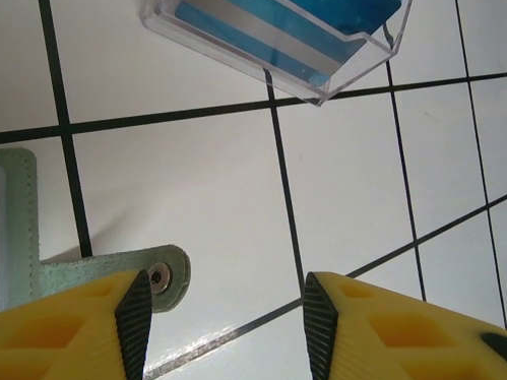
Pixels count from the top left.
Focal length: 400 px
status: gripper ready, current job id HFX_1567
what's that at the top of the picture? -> a clear plastic container with blue in it
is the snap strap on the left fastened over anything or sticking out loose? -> sticking out loose
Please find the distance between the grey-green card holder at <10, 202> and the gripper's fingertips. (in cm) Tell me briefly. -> The distance from the fingertips to the grey-green card holder at <10, 202> is 8.0 cm.
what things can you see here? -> clear plastic container, grey-green item with a strap, yellow gripper fingers, white tiles
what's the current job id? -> HFX_1567
